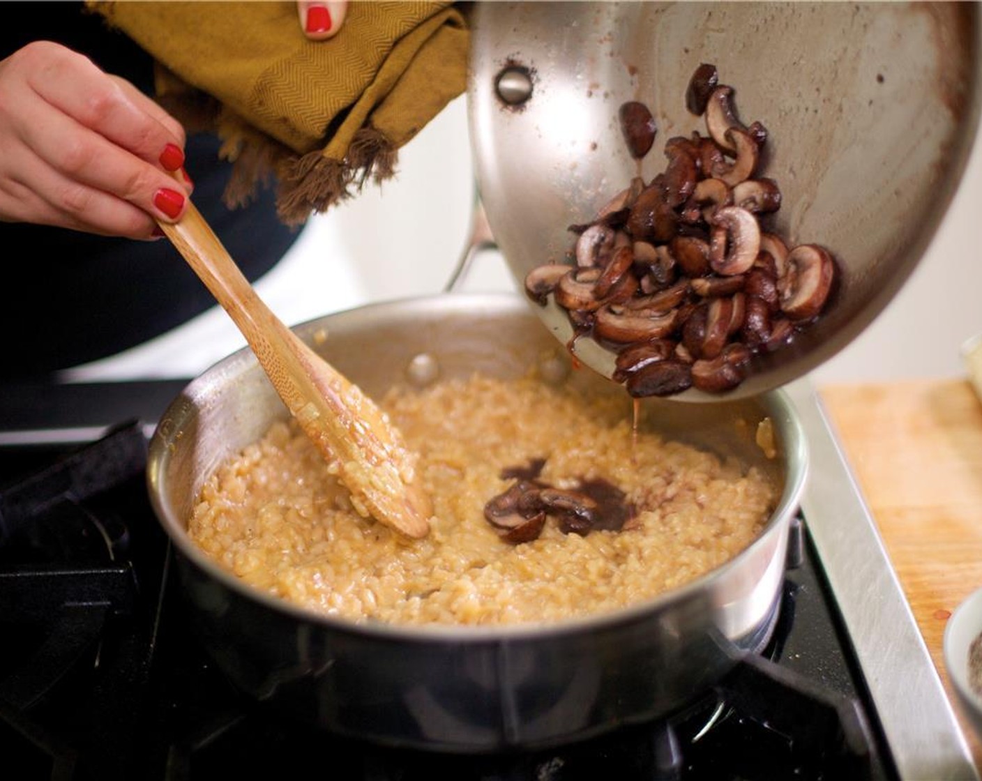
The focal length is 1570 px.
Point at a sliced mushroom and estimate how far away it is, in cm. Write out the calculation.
Location: (632, 324)
Edges: (593, 324), (676, 323)
Size in the image = sqrt((676 - 593)**2 + (324 - 323)**2) = 83 px
Physical size ~ 3.7 cm
Depth = focal length * physical size / size in the image = 1570 * 3.7 / 83 = 70.0 cm
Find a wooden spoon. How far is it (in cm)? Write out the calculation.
Location: (314, 391)
Edges: (178, 223), (426, 533)
Size in the image = sqrt((426 - 178)**2 + (533 - 223)**2) = 397 px
Physical size ~ 18.2 cm
Depth = focal length * physical size / size in the image = 1570 * 18.2 / 397 = 72.0 cm
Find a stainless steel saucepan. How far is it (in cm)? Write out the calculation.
Location: (466, 657)
Edges: (152, 500), (776, 613)
Size in the image = sqrt((776 - 152)**2 + (613 - 500)**2) = 634 px
Physical size ~ 24.7 cm
Depth = focal length * physical size / size in the image = 1570 * 24.7 / 634 = 61.2 cm
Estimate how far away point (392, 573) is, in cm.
69.8
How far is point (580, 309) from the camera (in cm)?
72.3
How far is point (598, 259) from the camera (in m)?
0.727
